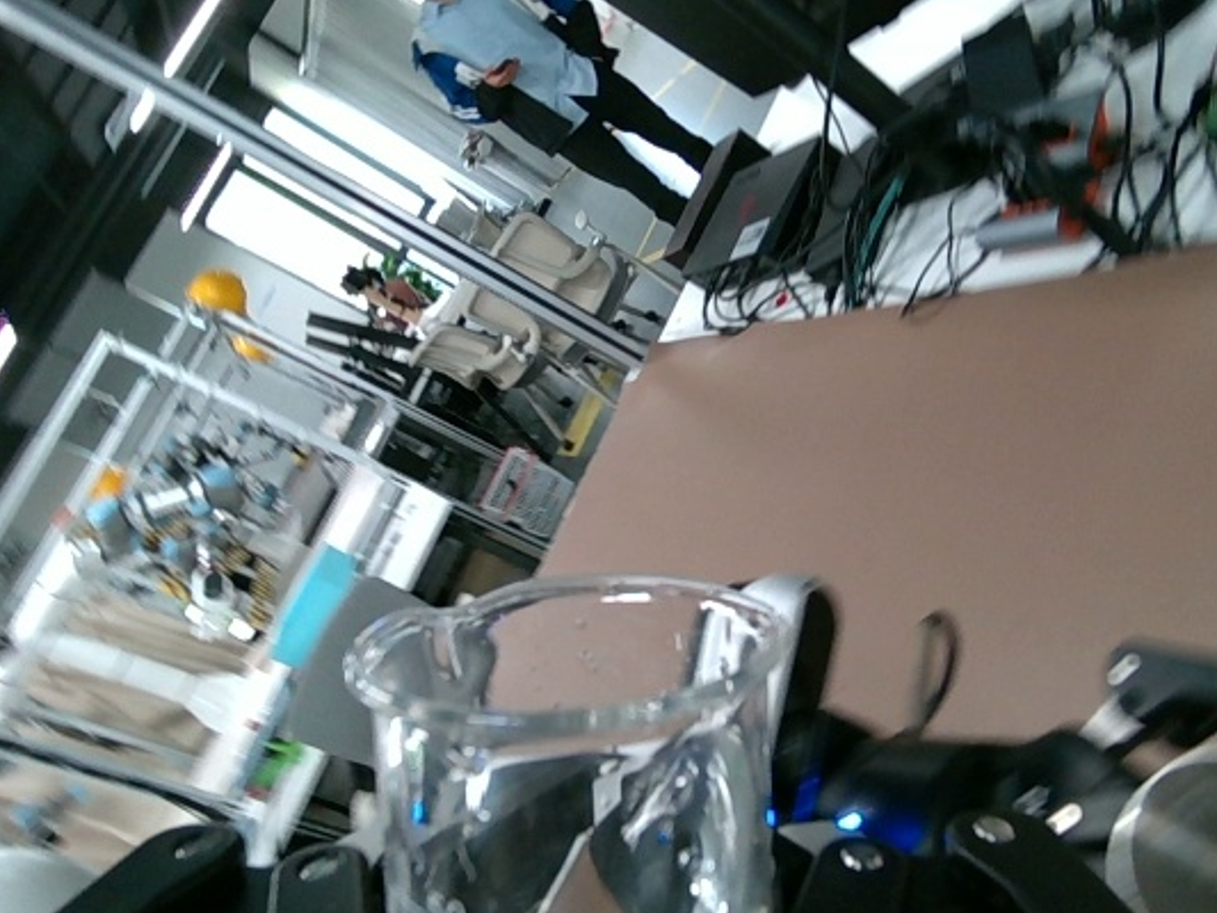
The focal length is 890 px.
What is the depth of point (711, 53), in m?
1.009
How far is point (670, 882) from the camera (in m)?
0.096
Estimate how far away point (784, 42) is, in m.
0.817
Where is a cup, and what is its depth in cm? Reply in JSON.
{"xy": [571, 729], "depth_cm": 9.1}
